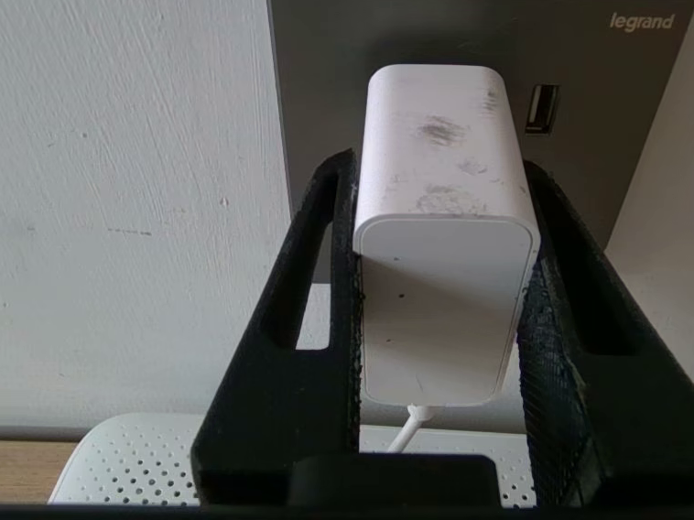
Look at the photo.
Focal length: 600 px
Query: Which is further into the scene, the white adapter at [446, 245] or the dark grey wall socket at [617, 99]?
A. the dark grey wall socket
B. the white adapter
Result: A
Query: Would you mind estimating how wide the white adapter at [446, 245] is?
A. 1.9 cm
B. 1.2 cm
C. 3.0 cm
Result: C
